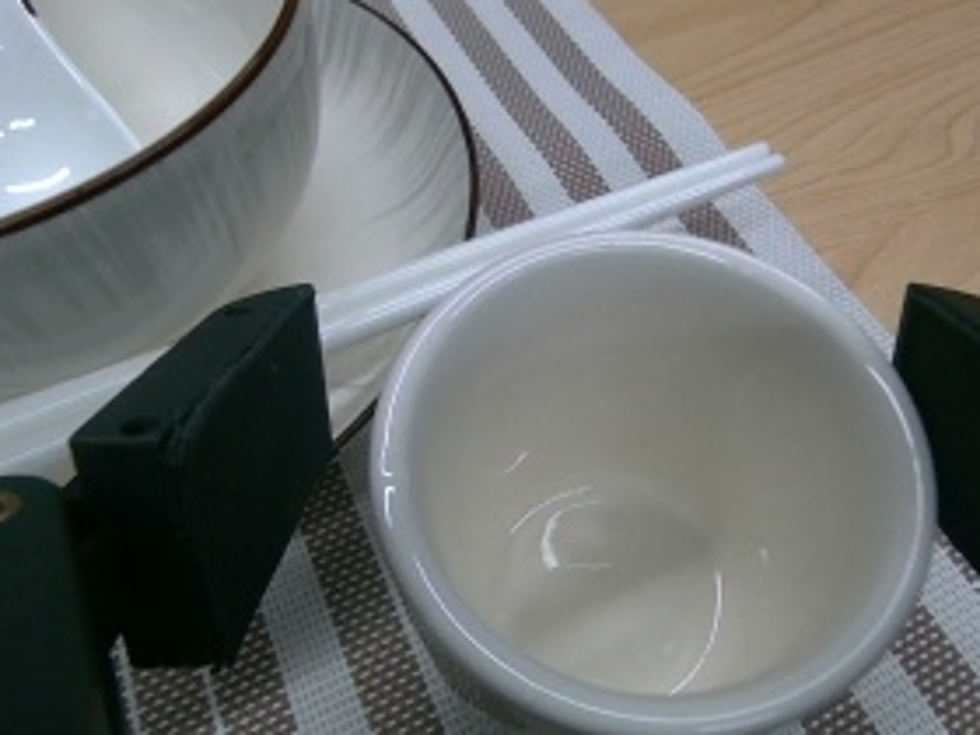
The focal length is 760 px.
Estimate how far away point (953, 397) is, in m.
0.09
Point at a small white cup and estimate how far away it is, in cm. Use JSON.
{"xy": [656, 544], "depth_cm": 12.4}
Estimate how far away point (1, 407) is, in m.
0.12
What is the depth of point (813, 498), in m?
0.10
